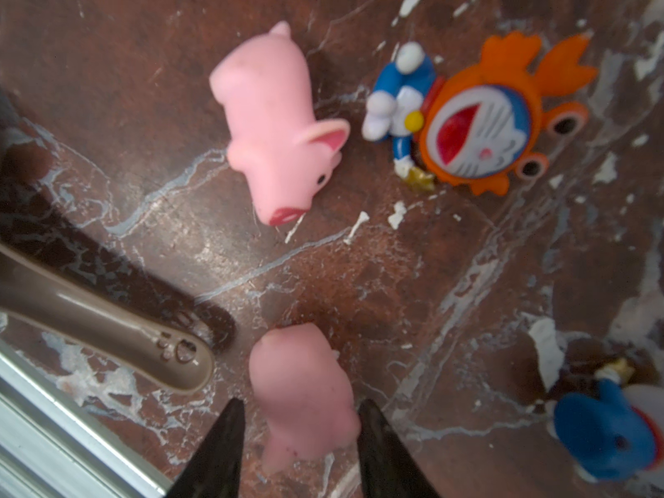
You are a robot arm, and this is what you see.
Prompt: Can you tell how far the orange-headed figurine at pixel (478, 125) is from the camera (cm)? Just the number.
Response: 7.4

Prompt: closest to cam between the point at (3, 260) and the point at (562, 448)?
Response: point at (3, 260)

Prompt: What depth would a depth sensor at the camera report for the point at (90, 116) (cm)? Just the number.
Response: 9.2

Prompt: Compute the depth of the point at (197, 155) in camera coordinates. In cm, please. Just the number.
Response: 9.6

Prompt: The point at (506, 397) or the point at (140, 339), farther from camera?
Response: point at (506, 397)

Prompt: Let me know the depth of the point at (330, 233). In cm, please. Just the number.
Response: 10.2

